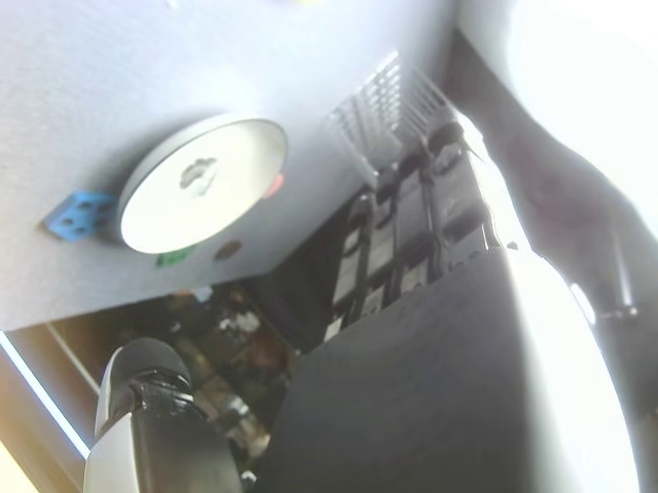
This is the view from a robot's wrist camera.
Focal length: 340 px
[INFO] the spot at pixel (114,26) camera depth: 7.0 inches
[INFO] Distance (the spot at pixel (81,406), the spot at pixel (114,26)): 22.4 inches
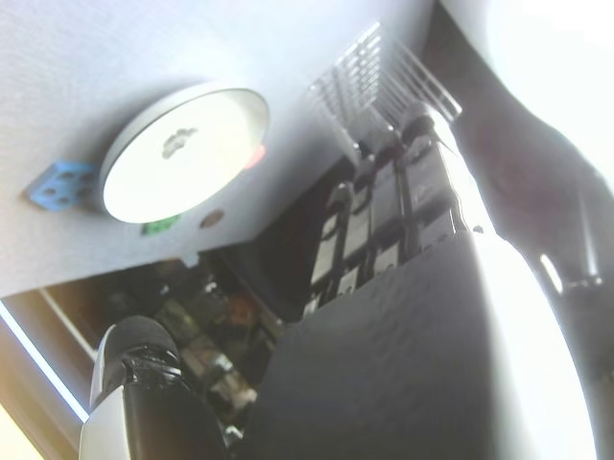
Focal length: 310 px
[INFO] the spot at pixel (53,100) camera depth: 7.5 inches
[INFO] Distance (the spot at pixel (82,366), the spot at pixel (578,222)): 35.8 inches
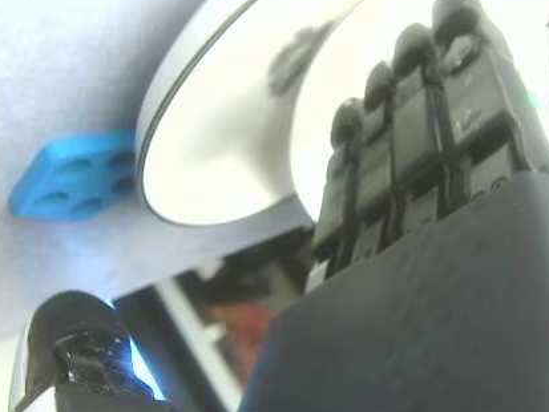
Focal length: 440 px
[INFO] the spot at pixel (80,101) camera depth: 6.0 inches
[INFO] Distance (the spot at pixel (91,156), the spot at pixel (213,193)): 2.3 inches
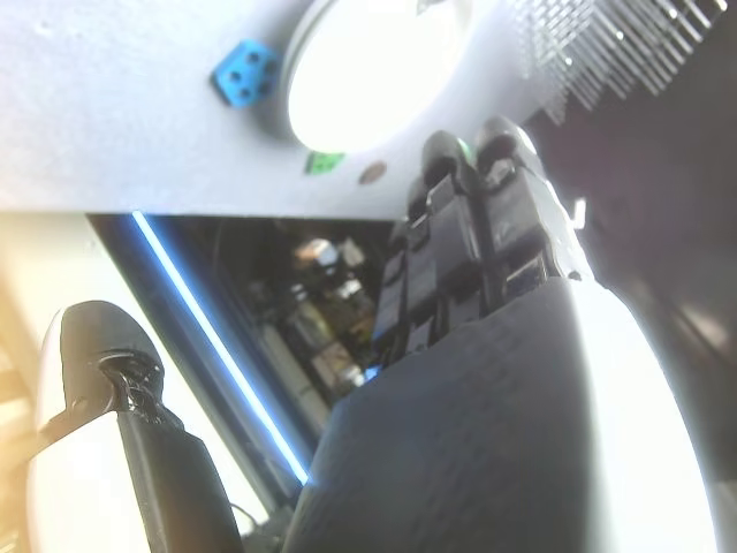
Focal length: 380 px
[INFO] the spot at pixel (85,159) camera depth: 10.3 inches
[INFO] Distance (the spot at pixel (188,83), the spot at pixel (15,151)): 4.5 inches
